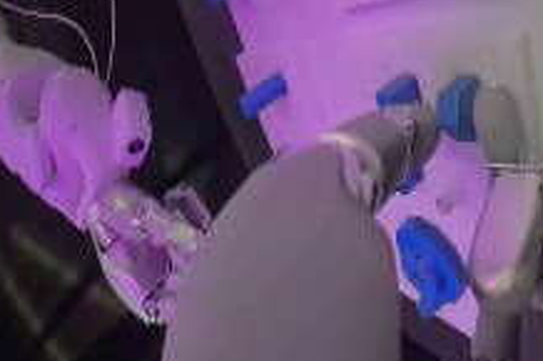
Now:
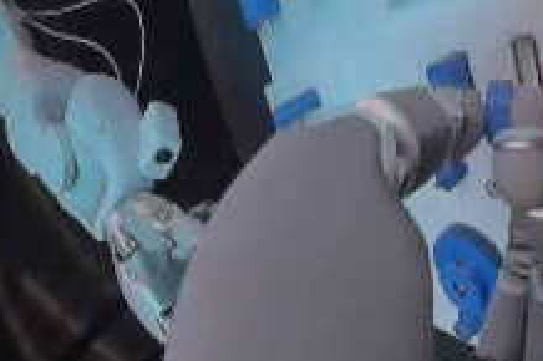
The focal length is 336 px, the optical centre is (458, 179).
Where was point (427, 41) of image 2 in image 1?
[382, 51]
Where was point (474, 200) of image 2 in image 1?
[428, 197]
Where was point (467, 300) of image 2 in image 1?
[426, 287]
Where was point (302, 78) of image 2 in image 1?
[270, 59]
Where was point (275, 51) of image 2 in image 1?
[244, 23]
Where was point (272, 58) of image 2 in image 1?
[243, 28]
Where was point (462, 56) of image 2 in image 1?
[412, 79]
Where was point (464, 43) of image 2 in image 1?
[415, 63]
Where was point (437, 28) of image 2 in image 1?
[390, 44]
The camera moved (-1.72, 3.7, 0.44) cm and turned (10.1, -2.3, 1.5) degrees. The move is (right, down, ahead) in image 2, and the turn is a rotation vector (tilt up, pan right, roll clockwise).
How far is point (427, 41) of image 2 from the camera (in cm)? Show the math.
Match in image 1: (382, 51)
Lens distortion: too large to triangulate
Depth by eye ~ 17.0 cm
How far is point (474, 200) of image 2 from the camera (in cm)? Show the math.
Match in image 1: (428, 197)
Lens distortion: small
With the camera's turn undone = (428, 197) rotated by (-10.1, 2.3, -1.5) degrees = (442, 258)
Disparity in y = 258 - 200 = 58 px
Pixels from centre = 258 - 179 = 79 px
Depth = (focal length * move down - pixels from centre * move ahead) / disparity = (336 * 3.7 - 79 * 0.44) / 58 = (1243.2 - 34.76) / 58 = 1208.44 / 58 = 20.8 cm
